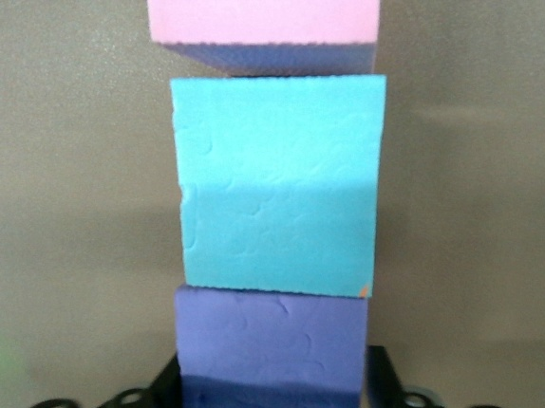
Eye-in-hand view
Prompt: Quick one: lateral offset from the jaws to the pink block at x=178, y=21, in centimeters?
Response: left 2.1 centimeters

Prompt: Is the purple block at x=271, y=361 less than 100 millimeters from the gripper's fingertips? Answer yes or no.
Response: yes

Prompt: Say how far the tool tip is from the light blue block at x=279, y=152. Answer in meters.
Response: 0.106 meters

